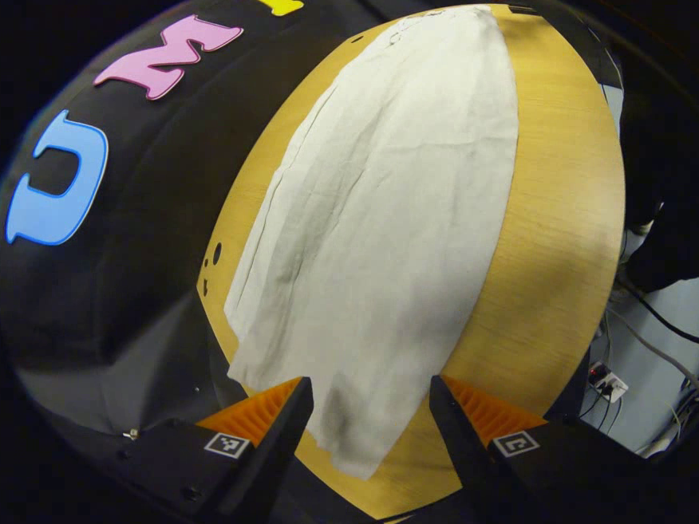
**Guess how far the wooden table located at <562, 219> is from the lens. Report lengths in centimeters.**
10.7cm

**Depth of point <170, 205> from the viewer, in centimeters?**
50.3cm

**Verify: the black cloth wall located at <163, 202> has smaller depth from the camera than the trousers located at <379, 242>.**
no

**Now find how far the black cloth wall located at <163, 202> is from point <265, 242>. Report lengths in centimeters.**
38.0cm

